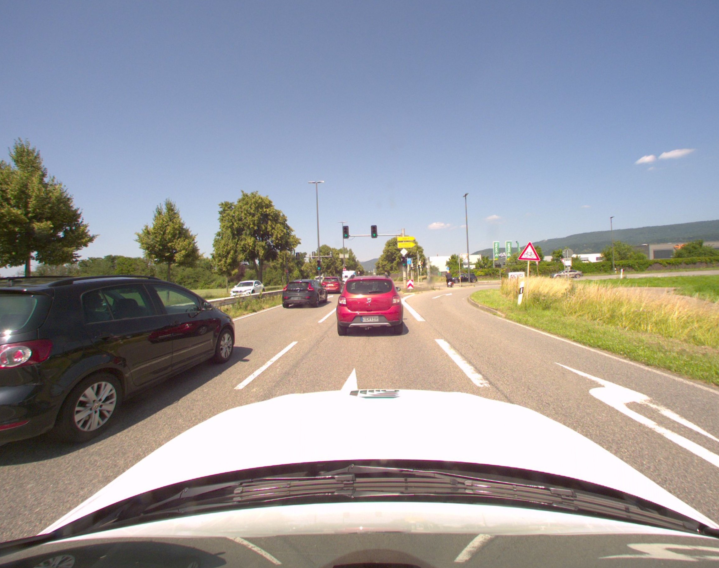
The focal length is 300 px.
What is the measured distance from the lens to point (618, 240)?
2878 inches

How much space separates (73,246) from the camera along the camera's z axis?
20.1m

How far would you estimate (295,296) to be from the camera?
14.7m

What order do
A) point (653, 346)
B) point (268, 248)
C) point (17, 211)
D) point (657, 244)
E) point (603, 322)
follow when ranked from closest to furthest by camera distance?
point (653, 346) < point (603, 322) < point (17, 211) < point (268, 248) < point (657, 244)

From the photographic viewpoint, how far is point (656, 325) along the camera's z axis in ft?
24.2

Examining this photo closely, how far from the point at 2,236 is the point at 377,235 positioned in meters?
27.5

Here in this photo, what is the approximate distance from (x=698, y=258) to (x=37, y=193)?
82.7m

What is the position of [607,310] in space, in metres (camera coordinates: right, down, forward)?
(7.46, 0.78, 8.95)

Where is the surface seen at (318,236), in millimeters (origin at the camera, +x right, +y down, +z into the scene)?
(-4660, -5342, 34379)

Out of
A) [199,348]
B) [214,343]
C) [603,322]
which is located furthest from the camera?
[603,322]

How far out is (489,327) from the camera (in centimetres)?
841

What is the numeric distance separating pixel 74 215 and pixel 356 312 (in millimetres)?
23450

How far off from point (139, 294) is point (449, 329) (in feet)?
23.2

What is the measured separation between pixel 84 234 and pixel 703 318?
29406 mm

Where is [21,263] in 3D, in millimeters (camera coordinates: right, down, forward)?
(-20010, -1220, 18763)

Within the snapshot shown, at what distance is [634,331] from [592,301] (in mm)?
2828

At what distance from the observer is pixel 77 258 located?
2071cm

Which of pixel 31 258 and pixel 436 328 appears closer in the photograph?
pixel 436 328

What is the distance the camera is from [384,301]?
24.4 feet

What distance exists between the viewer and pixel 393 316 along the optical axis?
7423 millimetres

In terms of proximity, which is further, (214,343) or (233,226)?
(233,226)

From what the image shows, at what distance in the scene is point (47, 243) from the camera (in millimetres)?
19827

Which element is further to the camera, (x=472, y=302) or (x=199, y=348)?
(x=472, y=302)
